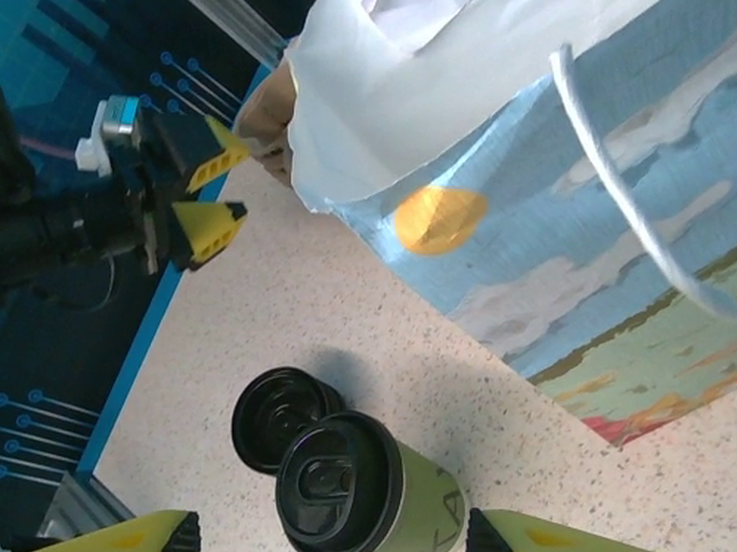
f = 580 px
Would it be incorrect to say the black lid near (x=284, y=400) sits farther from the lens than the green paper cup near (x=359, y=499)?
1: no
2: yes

1: no

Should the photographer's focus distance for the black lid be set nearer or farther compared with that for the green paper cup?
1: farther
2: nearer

1: farther

